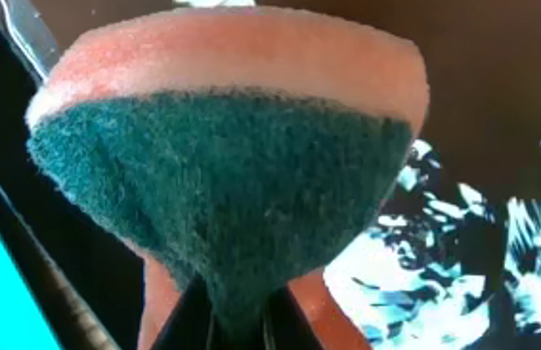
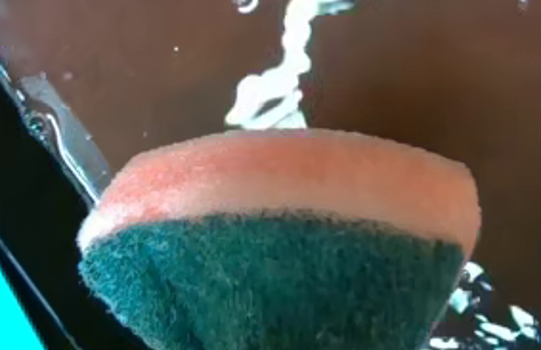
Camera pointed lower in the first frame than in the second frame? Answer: yes
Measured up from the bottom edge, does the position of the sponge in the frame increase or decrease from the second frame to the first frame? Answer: increase
